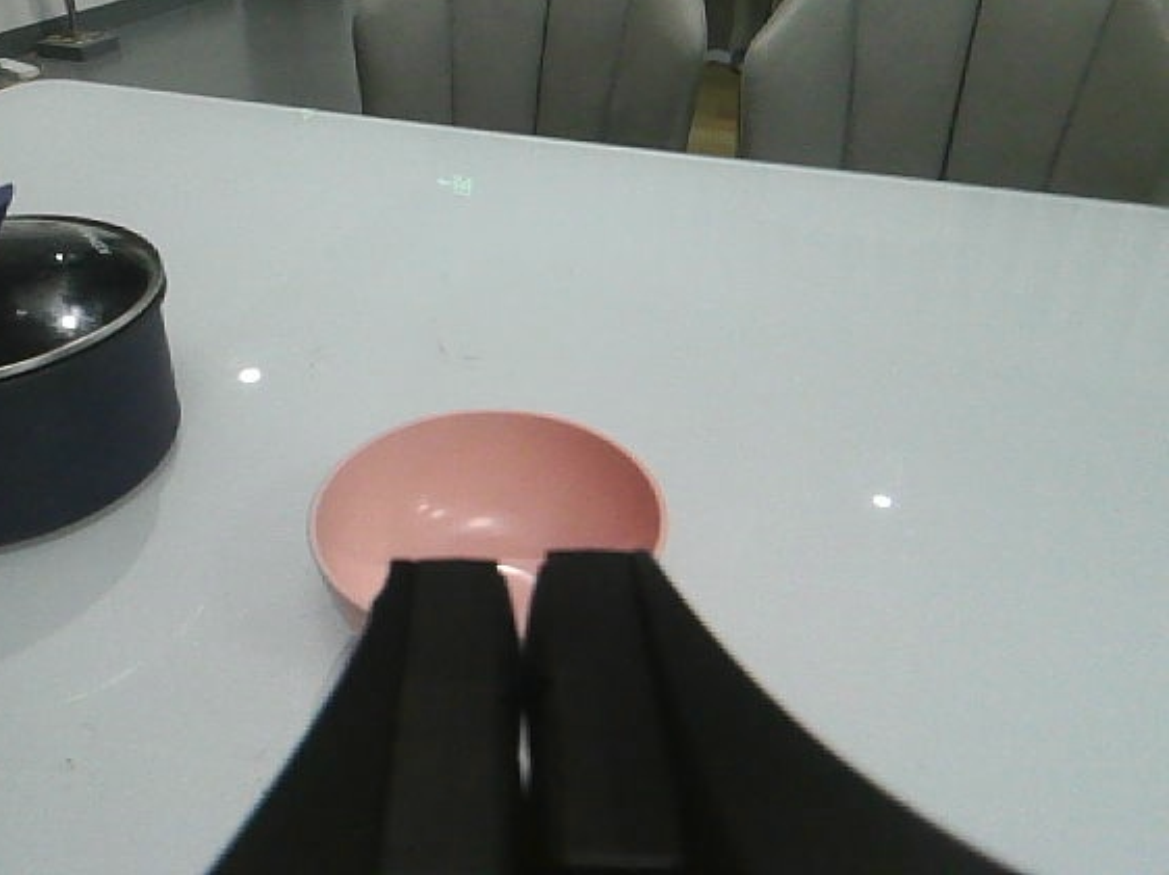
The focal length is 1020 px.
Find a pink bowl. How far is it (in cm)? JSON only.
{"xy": [487, 497], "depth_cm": 44.0}
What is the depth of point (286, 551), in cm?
45.1
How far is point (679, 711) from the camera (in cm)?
7.9
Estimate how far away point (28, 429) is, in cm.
43.0
